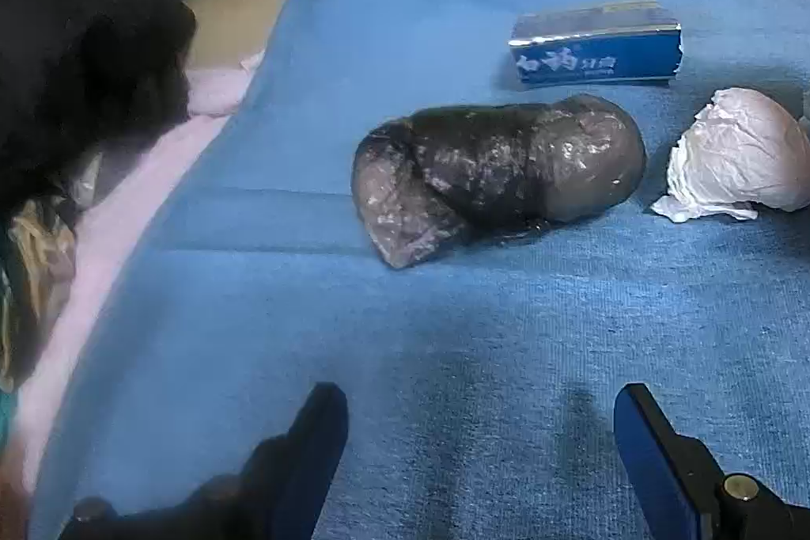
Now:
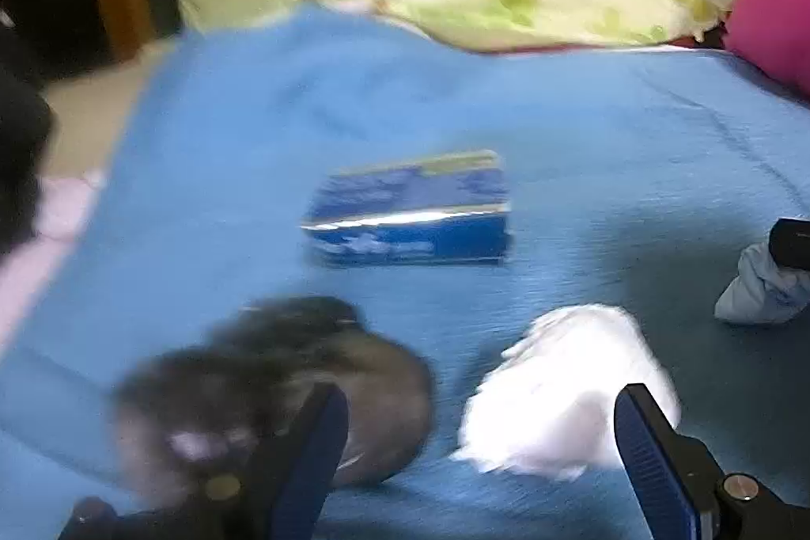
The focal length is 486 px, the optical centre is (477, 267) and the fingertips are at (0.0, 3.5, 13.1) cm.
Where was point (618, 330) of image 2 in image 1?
[773, 107]
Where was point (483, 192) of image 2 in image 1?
[659, 19]
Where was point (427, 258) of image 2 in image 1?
[609, 76]
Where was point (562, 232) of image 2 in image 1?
[713, 68]
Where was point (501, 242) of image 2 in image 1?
[674, 61]
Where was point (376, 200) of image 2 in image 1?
[568, 26]
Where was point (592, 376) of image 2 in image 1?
[761, 134]
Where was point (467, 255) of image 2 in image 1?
[642, 74]
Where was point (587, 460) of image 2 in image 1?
[763, 203]
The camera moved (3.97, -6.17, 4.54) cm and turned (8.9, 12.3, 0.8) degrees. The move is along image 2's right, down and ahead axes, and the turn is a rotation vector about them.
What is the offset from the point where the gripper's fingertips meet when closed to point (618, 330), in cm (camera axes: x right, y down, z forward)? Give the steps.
Match in image 1: (773, 107)
Lens distortion: too large to triangulate
Depth ≈ 15.3 cm
Right of the camera ≈ 4.6 cm
Down from the camera ≈ 2.1 cm
From the fingertips = (right, down, depth) - fingertips = (4.6, 2.1, 15.3) - (0.0, 3.5, 13.1) = (4.6, -1.4, 2.2) cm
Would the fingertips close on that exact spot? no
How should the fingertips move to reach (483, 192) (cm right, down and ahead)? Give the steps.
Match in image 1: (659, 19)
Lens distortion: too large to triangulate
Depth ≈ 20.4 cm
Right of the camera = (x - centre x) × depth / focal length = (483 - 477) × 20.4 / 486 = 0.3 cm
Down from the camera = (y - centre y) × depth / focal length = (192 - 267) × 20.4 / 486 = -3.1 cm
From the fingertips = (right, down, depth) - fingertips = (0.3, -3.1, 20.4) - (0.0, 3.5, 13.1) = (0.3, -6.6, 7.3) cm
Would the fingertips close on that exact spot? no
